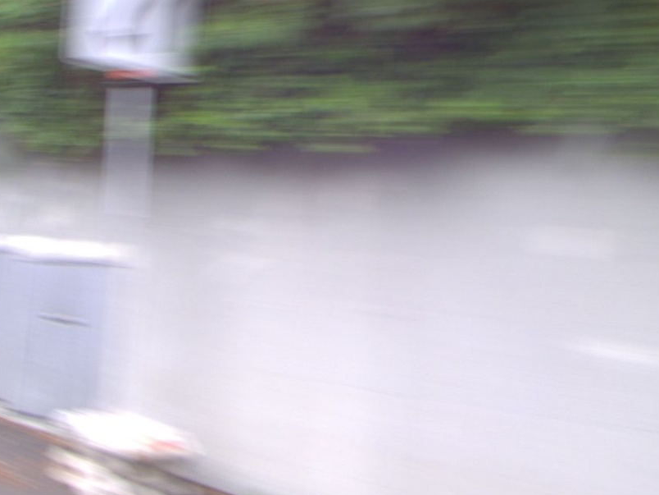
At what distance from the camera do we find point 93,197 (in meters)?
6.29

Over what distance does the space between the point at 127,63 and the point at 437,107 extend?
1.98 m

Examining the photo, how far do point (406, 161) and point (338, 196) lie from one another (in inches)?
19.4

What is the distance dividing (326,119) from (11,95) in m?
3.37

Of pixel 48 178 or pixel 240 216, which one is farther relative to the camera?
pixel 48 178

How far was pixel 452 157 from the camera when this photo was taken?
4414 millimetres

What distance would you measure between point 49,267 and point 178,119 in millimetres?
1963

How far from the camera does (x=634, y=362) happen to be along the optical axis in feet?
12.0

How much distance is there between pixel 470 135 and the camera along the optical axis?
4369 millimetres

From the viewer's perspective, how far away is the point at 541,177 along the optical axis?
409 centimetres

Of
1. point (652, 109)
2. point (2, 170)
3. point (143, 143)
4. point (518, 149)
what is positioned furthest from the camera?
point (2, 170)

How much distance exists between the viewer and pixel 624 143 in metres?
3.86

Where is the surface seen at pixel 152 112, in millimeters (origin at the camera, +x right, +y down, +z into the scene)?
(-1161, -851, 5526)

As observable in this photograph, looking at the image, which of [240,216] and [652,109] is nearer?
[652,109]

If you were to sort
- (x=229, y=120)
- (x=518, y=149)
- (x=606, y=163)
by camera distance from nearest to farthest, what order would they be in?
(x=606, y=163) → (x=518, y=149) → (x=229, y=120)

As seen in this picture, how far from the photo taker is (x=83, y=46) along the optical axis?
484 cm

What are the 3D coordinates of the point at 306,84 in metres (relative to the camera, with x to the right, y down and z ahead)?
(-0.12, -0.90, 4.78)

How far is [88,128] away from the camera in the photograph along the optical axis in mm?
5843

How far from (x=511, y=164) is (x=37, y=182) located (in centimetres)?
421

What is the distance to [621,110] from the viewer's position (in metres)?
3.73

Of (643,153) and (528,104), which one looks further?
(528,104)

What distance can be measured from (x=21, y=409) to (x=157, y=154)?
2.34m

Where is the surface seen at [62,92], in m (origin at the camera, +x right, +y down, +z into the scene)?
(-1.86, -1.04, 5.94)
